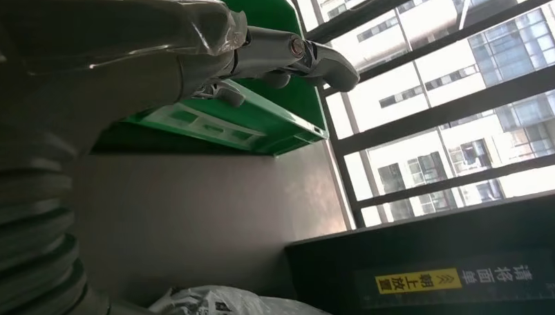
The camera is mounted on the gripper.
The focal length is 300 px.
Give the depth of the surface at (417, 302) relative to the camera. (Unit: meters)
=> 0.353m
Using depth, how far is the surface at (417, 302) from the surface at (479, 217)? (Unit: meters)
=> 0.124m
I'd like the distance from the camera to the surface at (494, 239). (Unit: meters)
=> 0.316m
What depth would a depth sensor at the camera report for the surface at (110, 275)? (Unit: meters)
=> 0.212m
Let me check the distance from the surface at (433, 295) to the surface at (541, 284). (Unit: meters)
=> 0.101m
